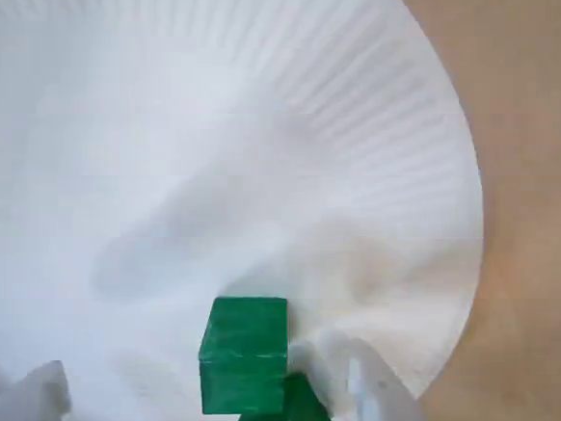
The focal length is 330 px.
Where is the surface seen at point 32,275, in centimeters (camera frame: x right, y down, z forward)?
(-7.4, 1.9, 9.6)

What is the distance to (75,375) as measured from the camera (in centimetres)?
11.1

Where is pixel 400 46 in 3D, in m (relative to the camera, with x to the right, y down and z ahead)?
(0.028, -0.038, 0.082)

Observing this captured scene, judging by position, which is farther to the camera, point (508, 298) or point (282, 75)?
point (508, 298)

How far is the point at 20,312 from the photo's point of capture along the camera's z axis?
0.328 ft

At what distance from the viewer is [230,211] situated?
9.6 cm

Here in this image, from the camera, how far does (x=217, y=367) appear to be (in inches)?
3.45

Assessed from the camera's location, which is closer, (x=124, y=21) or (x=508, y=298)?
(x=124, y=21)

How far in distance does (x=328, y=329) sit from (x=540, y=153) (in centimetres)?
8.2

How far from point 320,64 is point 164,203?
0.179 ft

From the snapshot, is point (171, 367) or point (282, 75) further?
point (171, 367)

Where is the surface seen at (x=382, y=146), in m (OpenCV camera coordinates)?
(0.027, -0.017, 0.091)

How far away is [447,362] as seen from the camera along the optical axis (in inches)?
4.96

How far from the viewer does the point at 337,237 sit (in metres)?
0.102

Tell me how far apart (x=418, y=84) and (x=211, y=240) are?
6.8 cm

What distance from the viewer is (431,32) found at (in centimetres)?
8.4

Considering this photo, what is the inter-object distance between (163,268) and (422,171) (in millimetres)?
79

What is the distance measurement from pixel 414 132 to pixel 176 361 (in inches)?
4.12

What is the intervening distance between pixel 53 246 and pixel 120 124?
4.2 cm

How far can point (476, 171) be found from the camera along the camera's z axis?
0.092 m

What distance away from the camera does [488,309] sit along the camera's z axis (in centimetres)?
12.0
